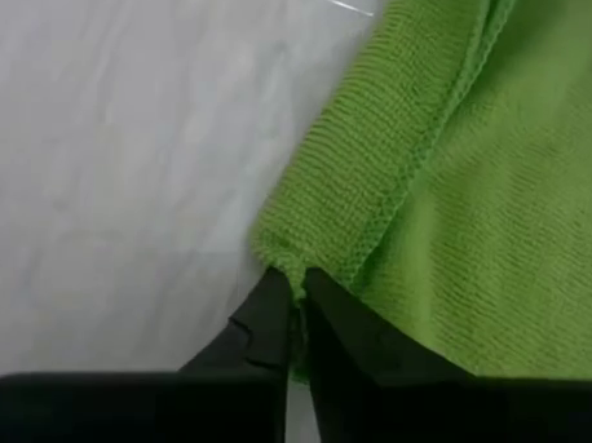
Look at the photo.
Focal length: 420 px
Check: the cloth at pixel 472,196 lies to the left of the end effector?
no
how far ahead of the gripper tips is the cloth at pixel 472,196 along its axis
2.2 cm
